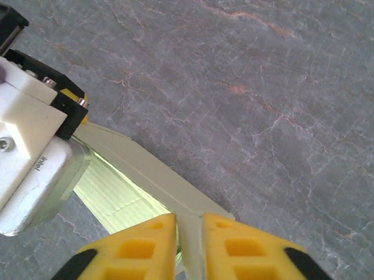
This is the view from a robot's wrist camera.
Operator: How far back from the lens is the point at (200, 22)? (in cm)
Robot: approx. 31.4 centimetres
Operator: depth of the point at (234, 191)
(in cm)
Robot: approx. 25.1 centimetres
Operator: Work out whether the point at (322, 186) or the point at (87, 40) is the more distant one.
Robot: the point at (87, 40)
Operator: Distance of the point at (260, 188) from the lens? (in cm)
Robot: approx. 24.9 centimetres
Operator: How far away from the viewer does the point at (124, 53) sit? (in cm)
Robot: approx. 31.6 centimetres
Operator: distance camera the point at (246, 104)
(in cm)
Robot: approx. 27.6 centimetres
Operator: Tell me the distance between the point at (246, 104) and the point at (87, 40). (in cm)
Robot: approx. 24.7 centimetres
